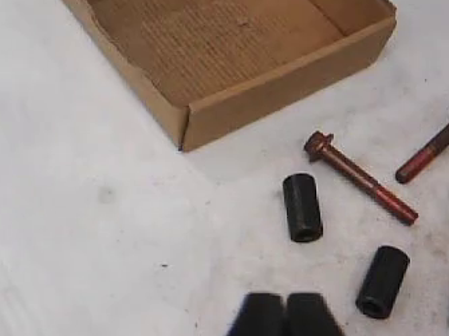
The white bench cover seen at <3, 268> is how far from the camera? (in centimetres) A rough figure will do. Number only.
=> 32
What is the distance between the camera and the surface at <339, 234>? (in centimetres) A rough figure will do. Number only.
=> 35
How far does the camera sit from the cardboard box seen at <289, 80>? (in centimetres) A rough figure will do. Number only.
=> 37
Determine whether the surface at <334, 85> is positioned farther from the camera than the surface at <147, 83>. Write 1 for yes and 0 for no.
=> 1
How far is the surface at <308, 161> from where the picture was taken? (in centimetres) A rough figure will do. Number only.
=> 37
How far is the surface at <165, 181> from where the picture was taken? (in centimetres) A rough figure will do. Number only.
=> 36
